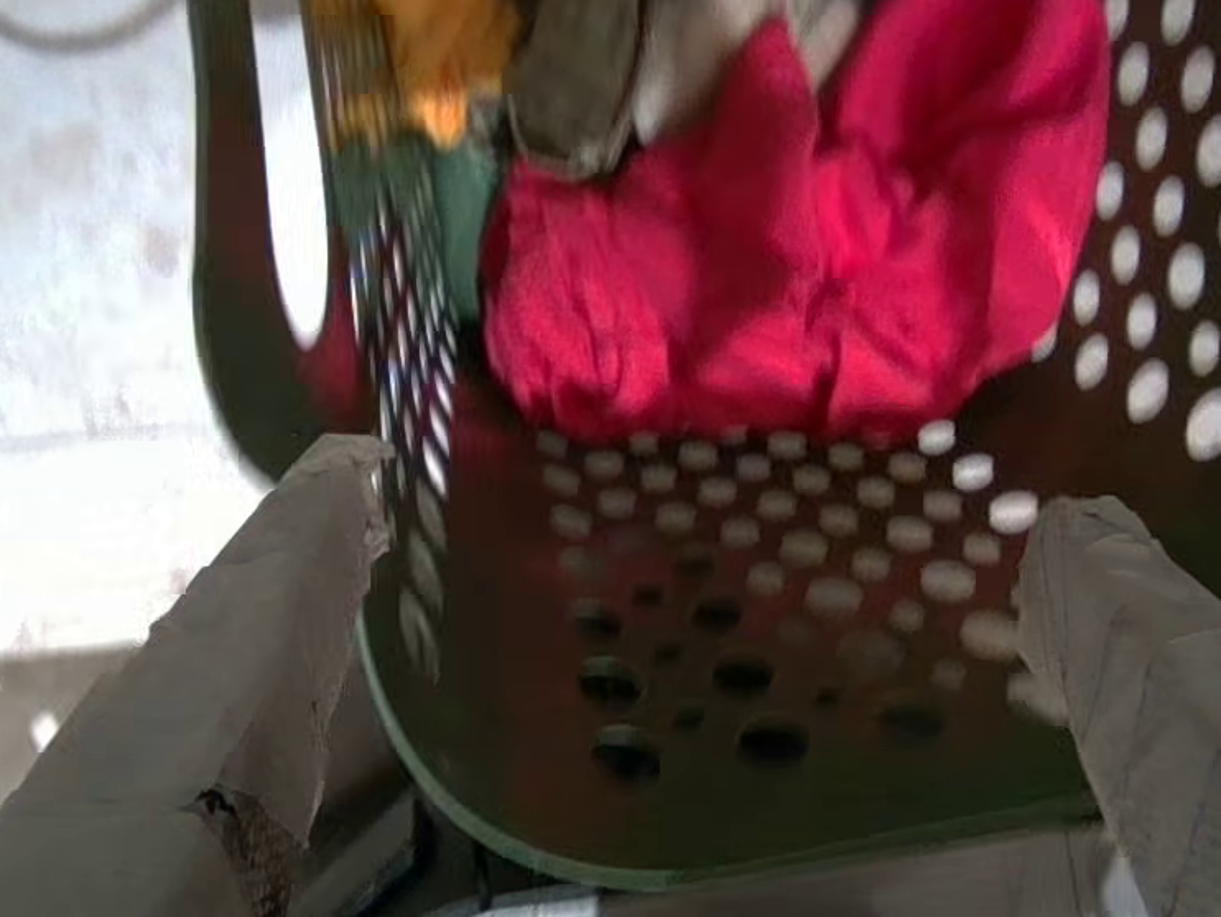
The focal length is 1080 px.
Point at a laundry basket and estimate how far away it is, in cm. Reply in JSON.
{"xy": [706, 688], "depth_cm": 29.9}
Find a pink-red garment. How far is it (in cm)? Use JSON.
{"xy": [808, 272], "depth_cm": 34.9}
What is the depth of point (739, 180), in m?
0.35
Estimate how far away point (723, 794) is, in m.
0.27
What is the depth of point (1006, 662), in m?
0.30
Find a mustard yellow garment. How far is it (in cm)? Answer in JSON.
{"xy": [450, 13], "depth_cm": 33.1}
